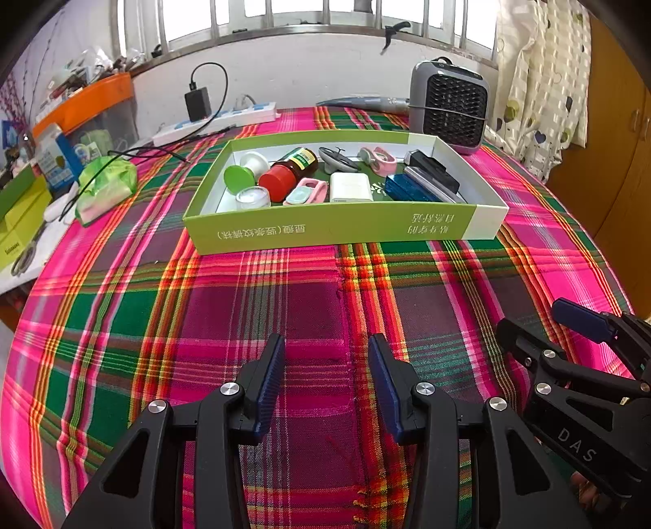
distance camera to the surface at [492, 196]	16.9 cm.
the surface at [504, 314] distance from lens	13.4 cm.
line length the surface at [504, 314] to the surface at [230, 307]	17.6 cm.
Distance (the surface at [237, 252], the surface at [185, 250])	4.7 cm.
